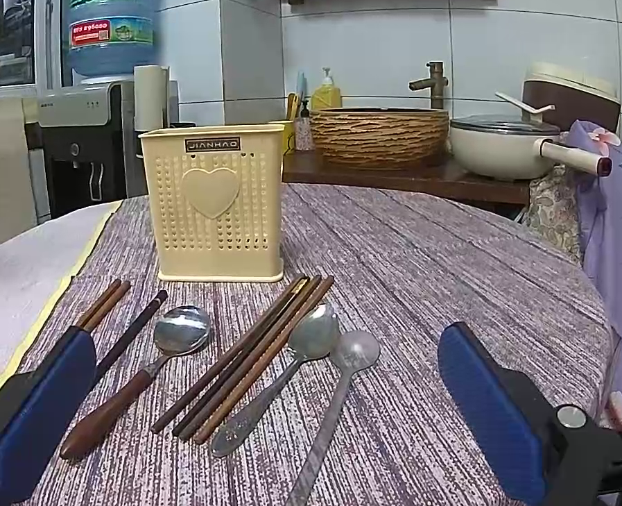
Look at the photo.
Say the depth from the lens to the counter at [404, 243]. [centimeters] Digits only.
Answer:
54.3
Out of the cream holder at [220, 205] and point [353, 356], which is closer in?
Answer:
point [353, 356]
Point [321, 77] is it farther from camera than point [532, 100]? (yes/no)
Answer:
Yes.
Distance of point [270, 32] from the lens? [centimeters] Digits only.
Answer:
128.9
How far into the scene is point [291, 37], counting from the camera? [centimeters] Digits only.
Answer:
136.2
